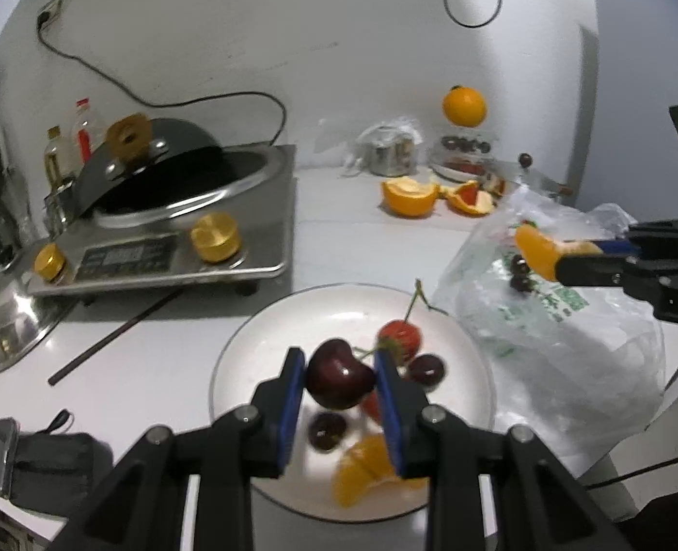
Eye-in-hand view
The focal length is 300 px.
* **the spot at pixel (x=271, y=358) distance to camera:** 22cm
* **the spot at pixel (x=86, y=349) to the spot at pixel (x=301, y=168) straight line:** 57cm
* **the spot at pixel (x=490, y=112) distance from lens:** 64cm
* **farther object (the spot at pixel (x=383, y=329) | the spot at pixel (x=264, y=421)):** The spot at pixel (x=383, y=329)
* **depth difference (the spot at pixel (x=301, y=168) farther than the spot at pixel (x=86, y=349)):** 44cm
* **the spot at pixel (x=219, y=226) camera distance:** 22cm
